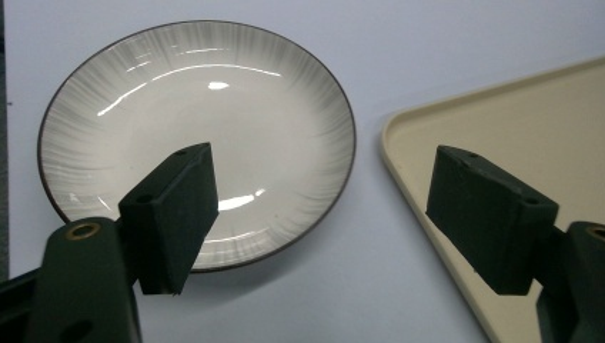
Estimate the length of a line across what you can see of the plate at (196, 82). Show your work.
Actual size: about 17.6 cm
Edges: (61, 84), (339, 191)
Apparent size = sqrt((339 - 61)^2 + (191 - 84)^2) = 298 px
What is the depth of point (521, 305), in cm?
18.8
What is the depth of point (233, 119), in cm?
21.8
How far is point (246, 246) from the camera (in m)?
0.167
